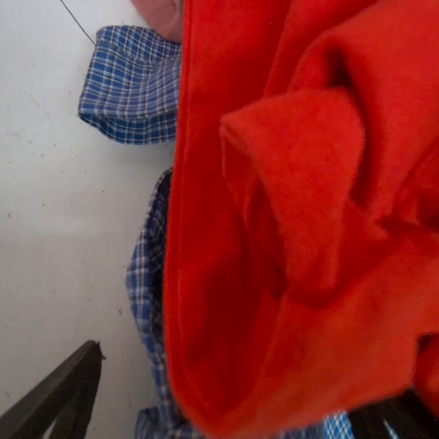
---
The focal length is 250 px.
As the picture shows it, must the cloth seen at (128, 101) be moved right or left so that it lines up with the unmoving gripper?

right

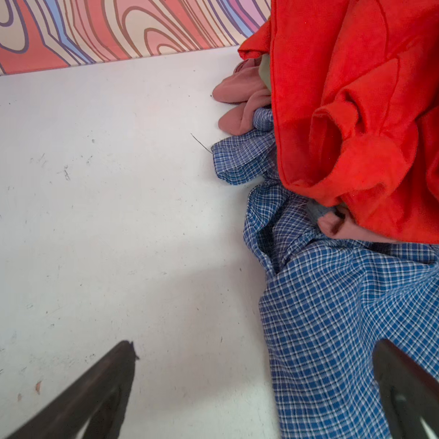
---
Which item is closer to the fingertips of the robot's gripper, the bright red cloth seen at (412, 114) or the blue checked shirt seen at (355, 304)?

blue checked shirt

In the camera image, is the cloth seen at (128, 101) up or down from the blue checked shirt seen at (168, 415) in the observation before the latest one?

up

